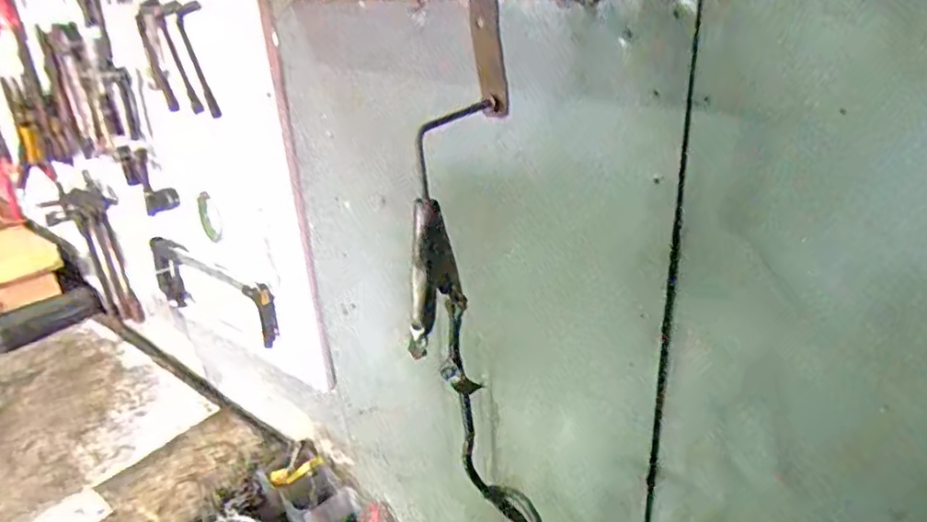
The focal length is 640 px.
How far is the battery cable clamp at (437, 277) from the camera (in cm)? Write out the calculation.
Edges: (430, 198), (425, 356)
Physical size ≈ 10.9 cm
Size in pixels = sqrt((430 - 425)^2 + (356 - 198)^2) = 158 px
Depth = focal length * physical size / size in pixels = 640 * 10.9 / 158 = 44.2 cm
